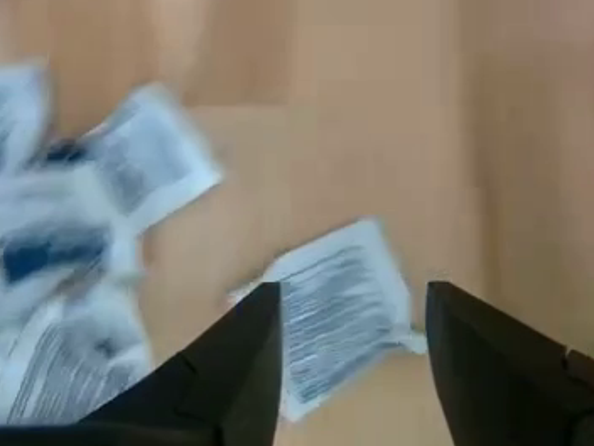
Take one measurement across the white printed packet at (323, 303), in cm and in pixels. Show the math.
Physical size ~ 4.2 cm
Opposite edges: (298, 249), (356, 375)
Size in pixels = sqrt((356 - 298)**2 + (375 - 249)**2) = 139 px
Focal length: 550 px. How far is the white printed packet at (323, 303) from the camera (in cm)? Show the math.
Distance = focal length * physical size / size in pixels = 550 * 4.2 / 139 = 16.6 cm
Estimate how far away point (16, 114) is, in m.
0.162
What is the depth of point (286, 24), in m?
0.169
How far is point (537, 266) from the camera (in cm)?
17.6
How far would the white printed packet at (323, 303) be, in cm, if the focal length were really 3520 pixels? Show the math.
Distance = focal length * physical size / size in pixels = 3520 * 4.2 / 139 = 106.4 cm
